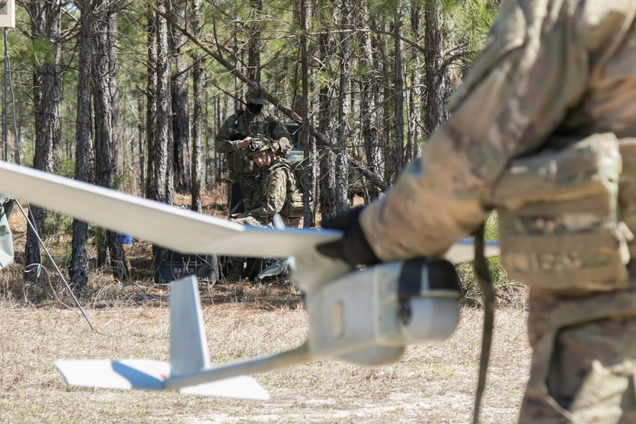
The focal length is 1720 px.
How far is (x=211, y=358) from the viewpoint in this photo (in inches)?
491

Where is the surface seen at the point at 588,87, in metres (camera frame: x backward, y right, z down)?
(-3.13, 0.49, -0.23)

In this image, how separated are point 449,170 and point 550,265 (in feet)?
0.84

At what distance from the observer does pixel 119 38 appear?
2331 cm

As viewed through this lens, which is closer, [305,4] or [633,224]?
[633,224]

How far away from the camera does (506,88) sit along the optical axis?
121 inches

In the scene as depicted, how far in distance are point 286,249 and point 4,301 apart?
13412mm

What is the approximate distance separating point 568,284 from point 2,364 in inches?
361

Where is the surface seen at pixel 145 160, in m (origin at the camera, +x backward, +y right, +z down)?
(-65.17, -6.54, -1.97)

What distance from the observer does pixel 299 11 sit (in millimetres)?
18409

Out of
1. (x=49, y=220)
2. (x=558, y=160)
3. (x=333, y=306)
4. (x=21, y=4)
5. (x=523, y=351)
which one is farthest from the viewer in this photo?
(x=49, y=220)

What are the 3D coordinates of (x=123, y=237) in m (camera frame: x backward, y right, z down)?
(-27.37, -3.10, 0.41)

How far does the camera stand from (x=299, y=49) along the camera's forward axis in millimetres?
19565

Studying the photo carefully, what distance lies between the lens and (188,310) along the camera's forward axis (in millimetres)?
4886

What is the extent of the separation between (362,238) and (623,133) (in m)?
0.72

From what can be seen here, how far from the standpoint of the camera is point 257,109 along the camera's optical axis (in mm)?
21385

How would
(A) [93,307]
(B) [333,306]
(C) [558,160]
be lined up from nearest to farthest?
1. (C) [558,160]
2. (B) [333,306]
3. (A) [93,307]

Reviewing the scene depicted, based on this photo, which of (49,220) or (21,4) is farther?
(49,220)

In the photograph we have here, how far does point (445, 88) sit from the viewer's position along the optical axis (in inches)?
675

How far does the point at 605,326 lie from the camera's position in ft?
10.3

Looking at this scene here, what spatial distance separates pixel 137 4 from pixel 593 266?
84.5ft

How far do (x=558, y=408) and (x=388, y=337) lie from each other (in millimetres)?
530

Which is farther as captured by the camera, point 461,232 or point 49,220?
point 49,220
